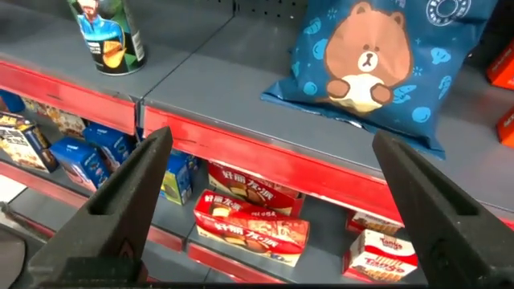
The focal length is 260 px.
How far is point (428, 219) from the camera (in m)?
0.082
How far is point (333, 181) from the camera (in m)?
0.264
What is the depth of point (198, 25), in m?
0.462
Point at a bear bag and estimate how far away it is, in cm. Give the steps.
Pixel: (377, 64)
Edge pixels: (303, 23), (455, 75)
Size in the image = √((455 - 303)² + (75 - 23)²) = 161 px
Physical size ≈ 15.5 cm
Depth = focal length × physical size / size in the image = 260 × 15.5 / 161 = 25.0 cm
